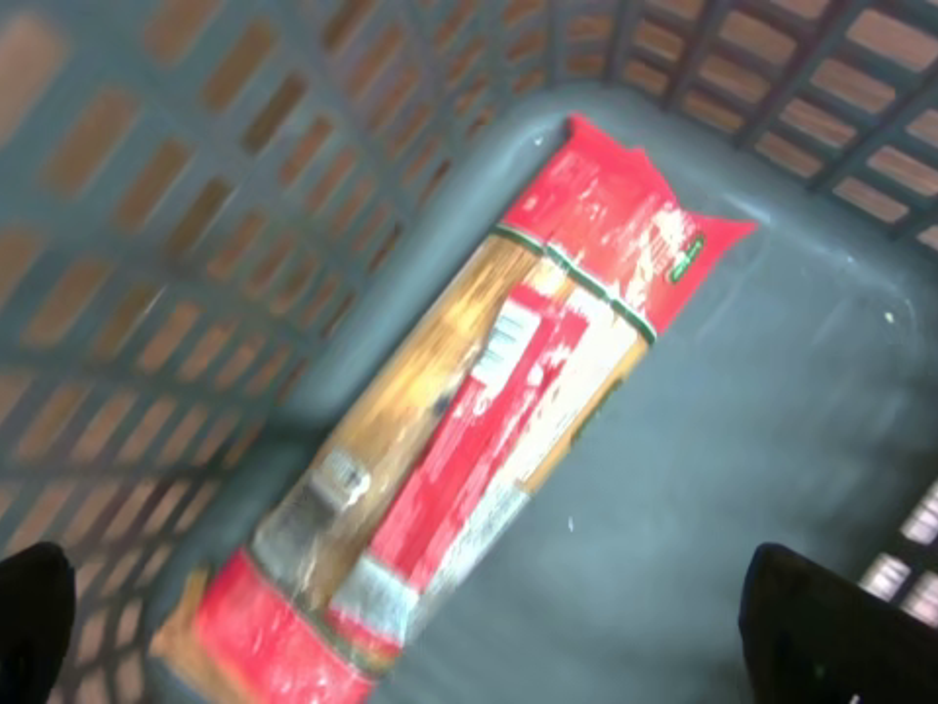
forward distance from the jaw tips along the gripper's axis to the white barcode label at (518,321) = 0.165 metres
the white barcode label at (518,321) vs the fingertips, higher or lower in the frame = higher
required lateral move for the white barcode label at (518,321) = right
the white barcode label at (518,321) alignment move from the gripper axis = right: 0.050 metres / down: 0.029 metres
